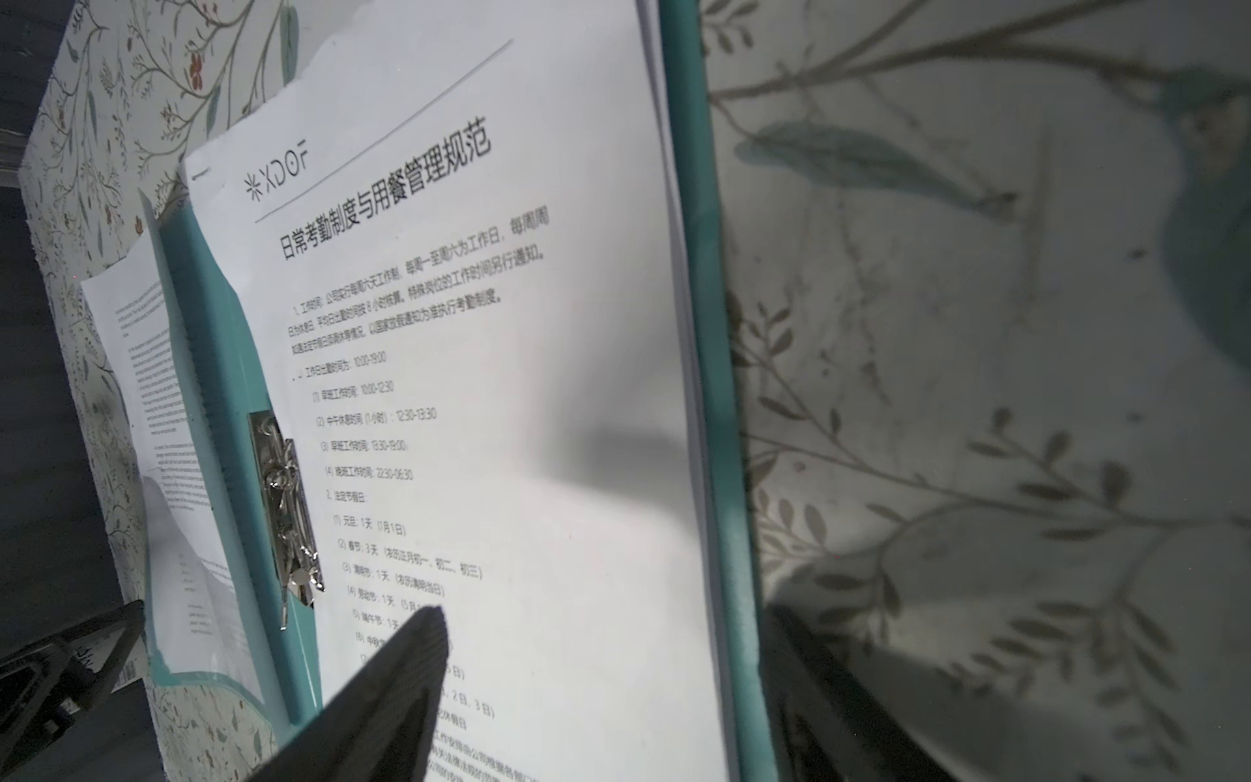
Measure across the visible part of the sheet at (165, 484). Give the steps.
Actual span ≈ 27.8 cm
Edges: (115, 264), (208, 672)
Span in pixels = √((208 - 115)² + (672 - 264)²) = 418 px
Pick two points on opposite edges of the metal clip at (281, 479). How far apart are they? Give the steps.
Actual span ≈ 9.1 cm
Edges: (271, 411), (301, 602)
Span in pixels = √((301 - 271)² + (602 - 411)²) = 193 px
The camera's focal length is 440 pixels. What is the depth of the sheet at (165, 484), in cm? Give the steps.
Distance = focal length × actual span / span in pixels = 440 × 27.8 / 418 = 29.3 cm
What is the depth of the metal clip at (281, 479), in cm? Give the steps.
Distance = focal length × actual span / span in pixels = 440 × 9.1 / 193 = 20.7 cm
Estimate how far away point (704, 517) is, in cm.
10.0
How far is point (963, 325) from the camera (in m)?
0.070
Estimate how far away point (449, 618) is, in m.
0.154
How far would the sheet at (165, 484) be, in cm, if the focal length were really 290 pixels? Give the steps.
Distance = focal length × actual span / span in pixels = 290 × 27.8 / 418 = 19.3 cm
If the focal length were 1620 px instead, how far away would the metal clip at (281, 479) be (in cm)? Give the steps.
Distance = focal length × actual span / span in pixels = 1620 × 9.1 / 193 = 76.4 cm
